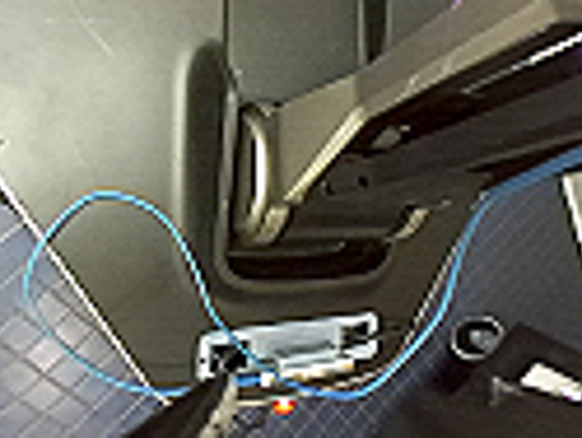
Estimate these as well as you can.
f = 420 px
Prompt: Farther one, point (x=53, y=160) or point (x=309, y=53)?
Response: point (x=309, y=53)

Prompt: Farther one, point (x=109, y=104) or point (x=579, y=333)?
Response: point (x=579, y=333)

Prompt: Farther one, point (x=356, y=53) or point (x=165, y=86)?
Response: point (x=356, y=53)

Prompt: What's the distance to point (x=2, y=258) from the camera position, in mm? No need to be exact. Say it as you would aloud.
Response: five hundred eighty-two millimetres

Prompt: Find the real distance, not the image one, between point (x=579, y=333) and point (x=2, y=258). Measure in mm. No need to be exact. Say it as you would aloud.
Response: one thousand six hundred forty-five millimetres

